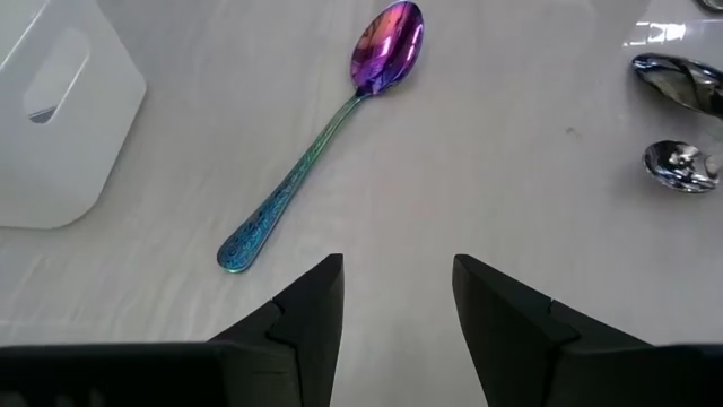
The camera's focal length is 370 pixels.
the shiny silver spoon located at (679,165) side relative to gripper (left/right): right
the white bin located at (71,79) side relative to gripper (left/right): left
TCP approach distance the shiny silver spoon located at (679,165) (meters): 0.096
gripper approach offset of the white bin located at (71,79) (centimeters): 10.4
